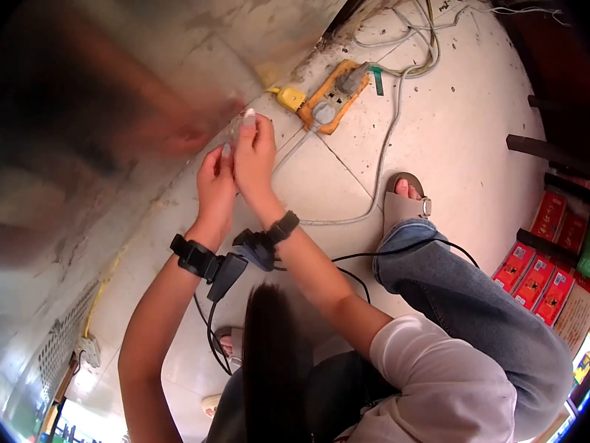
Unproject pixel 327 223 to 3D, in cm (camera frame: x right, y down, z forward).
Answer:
(6.3, 0.3, 43.0)

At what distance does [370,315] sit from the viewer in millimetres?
277

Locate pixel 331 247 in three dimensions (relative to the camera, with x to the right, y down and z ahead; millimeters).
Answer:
(72, 52, 446)

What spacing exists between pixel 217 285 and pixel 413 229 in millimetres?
345

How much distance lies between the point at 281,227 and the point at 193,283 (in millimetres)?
140

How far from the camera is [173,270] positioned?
0.23 m

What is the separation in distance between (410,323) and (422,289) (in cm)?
13.4

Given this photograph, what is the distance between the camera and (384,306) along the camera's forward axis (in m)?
0.48

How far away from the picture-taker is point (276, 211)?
321mm

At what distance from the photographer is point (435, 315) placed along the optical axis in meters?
0.27

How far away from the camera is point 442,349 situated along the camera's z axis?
0.514ft

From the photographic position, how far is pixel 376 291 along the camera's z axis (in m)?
0.48

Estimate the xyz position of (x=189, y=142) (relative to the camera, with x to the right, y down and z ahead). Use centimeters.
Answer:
(-14.3, -10.9, 27.4)

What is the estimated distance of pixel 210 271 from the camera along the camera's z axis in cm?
27.2

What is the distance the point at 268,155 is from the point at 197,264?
0.17 meters

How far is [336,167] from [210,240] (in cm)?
25.7

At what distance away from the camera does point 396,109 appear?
379 mm

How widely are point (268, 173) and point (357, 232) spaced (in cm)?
23.1
